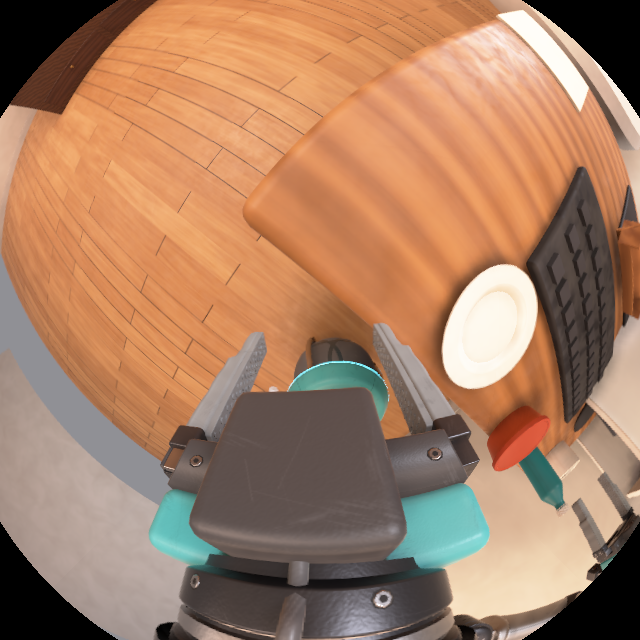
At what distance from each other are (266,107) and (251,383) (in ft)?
3.620

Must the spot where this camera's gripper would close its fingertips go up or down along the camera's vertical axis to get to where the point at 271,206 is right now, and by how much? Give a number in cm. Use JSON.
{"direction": "up", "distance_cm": 10.2}

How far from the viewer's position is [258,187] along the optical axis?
0.160 m

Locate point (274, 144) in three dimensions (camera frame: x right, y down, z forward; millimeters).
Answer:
(-187, -721, 731)

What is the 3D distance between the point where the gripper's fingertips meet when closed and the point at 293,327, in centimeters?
86.3

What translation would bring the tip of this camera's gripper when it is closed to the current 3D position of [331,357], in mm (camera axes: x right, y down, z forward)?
(41, 118, 623)

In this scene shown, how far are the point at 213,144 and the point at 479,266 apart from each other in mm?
1088

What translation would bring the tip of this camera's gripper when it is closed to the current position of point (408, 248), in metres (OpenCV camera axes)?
(0.074, -0.072, 0.004)

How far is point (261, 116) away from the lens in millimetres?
675

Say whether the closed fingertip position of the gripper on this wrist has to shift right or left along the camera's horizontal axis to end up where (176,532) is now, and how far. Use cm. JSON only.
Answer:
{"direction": "left", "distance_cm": 3.2}

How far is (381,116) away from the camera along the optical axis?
13.0 cm

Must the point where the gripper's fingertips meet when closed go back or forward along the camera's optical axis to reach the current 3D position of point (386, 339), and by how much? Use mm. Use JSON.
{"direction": "back", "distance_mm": 30}

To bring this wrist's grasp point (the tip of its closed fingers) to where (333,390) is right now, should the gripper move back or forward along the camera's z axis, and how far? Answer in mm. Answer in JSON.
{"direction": "back", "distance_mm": 120}

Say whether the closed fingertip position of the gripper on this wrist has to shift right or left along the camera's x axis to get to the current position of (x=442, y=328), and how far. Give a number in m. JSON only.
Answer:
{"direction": "right", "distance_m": 0.119}

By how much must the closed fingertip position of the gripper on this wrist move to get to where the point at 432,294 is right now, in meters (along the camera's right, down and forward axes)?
(0.101, -0.036, 0.018)

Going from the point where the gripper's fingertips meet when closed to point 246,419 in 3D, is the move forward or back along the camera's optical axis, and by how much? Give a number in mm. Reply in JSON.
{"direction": "back", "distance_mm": 127}

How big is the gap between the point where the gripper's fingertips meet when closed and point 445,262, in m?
0.128

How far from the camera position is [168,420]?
1.292 meters

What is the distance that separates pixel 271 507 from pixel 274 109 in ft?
3.732

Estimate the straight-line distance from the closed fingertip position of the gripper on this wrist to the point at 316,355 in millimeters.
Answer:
659
